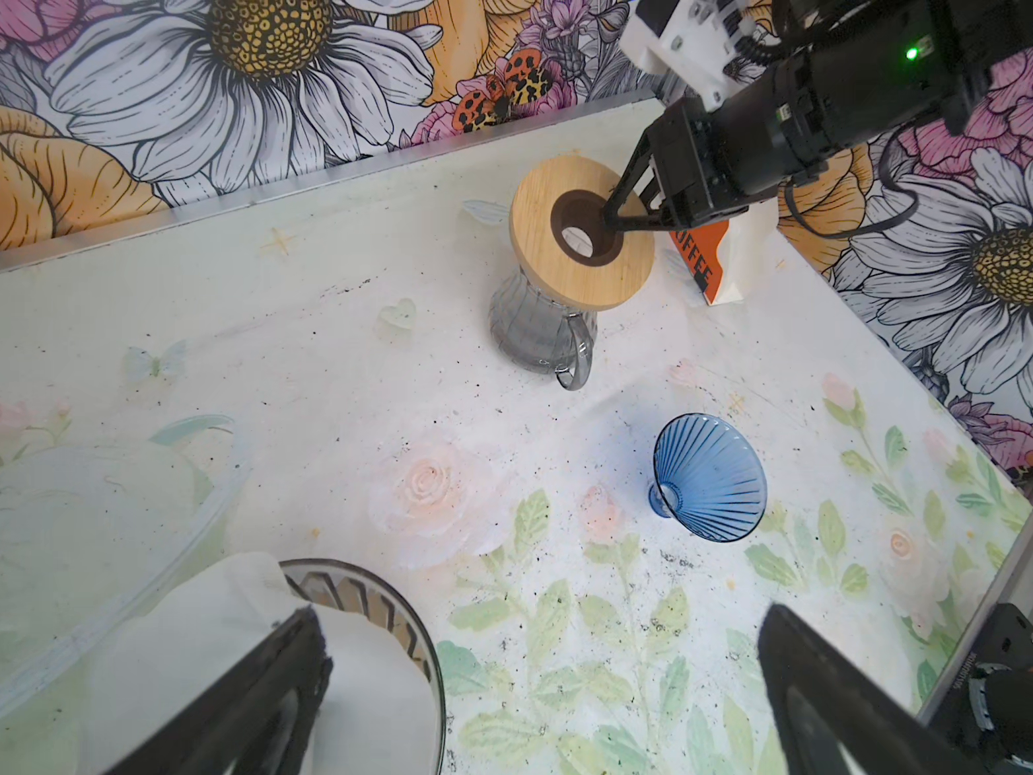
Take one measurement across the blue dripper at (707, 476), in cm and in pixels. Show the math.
Real size ≈ 9.5 cm
Edges: (654, 448), (766, 507)
Size in the image = √((766 - 654)² + (507 - 448)²) = 127 px
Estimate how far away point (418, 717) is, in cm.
15.1
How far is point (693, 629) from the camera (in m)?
0.369
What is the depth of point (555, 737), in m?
0.317
